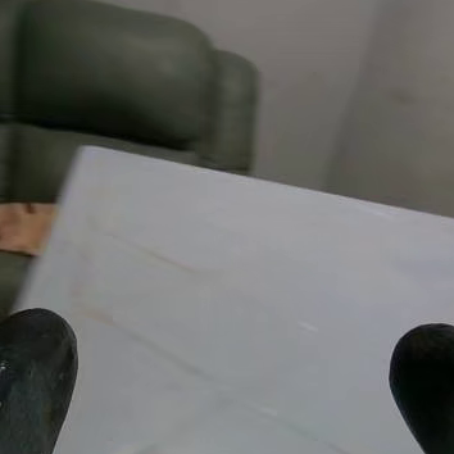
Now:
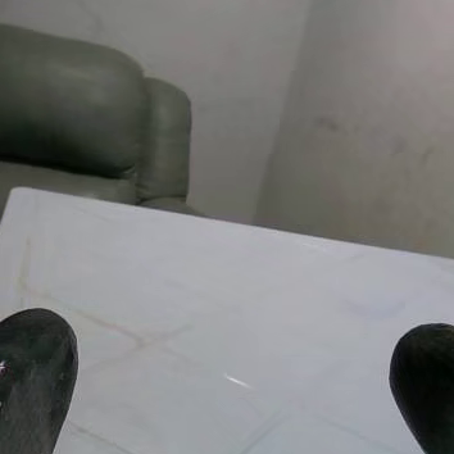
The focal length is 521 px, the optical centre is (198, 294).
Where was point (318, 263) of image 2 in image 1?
[379, 227]
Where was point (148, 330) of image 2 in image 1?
[204, 267]
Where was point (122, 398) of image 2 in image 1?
[177, 317]
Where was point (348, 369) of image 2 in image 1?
[399, 315]
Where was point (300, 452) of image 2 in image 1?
[344, 376]
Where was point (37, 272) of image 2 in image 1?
[104, 215]
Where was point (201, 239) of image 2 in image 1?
[262, 200]
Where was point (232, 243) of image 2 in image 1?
[293, 205]
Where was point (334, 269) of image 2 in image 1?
[395, 233]
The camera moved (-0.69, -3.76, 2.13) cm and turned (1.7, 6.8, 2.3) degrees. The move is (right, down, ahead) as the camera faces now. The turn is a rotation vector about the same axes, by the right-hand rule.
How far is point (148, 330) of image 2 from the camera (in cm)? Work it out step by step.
Same point in image 1: (204, 267)
Lens distortion: small
Corrected for the turn = (204, 267) rotated by (-1.7, -6.8, -2.3) degrees = (141, 283)
Disparity in y = 283 - 330 = -47 px
Pixels from centre = 283 - 294 = -11 px
Depth = (focal length * move down - pixels from centre * move ahead) / disparity = (521 * (-3.76) - (-11) * 2.13) / (-47) = (-1958.96 - (-23.43)) / (-47) = -1935.53 / (-47) = 41.2 cm
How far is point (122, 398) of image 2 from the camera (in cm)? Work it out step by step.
Same point in image 1: (177, 317)
Lens distortion: small
Corrected for the turn = (177, 317) rotated by (-1.7, -6.8, -2.3) degrees = (116, 335)
Disparity in y = 335 - 398 = -63 px
Pixels from centre = 335 - 294 = 41 px
Depth = (focal length * move down - pixels from centre * move ahead) / disparity = (521 * (-3.76) - 41 * 2.13) / (-63) = (-1958.96 - 87.33) / (-63) = -2046.29 / (-63) = 32.5 cm
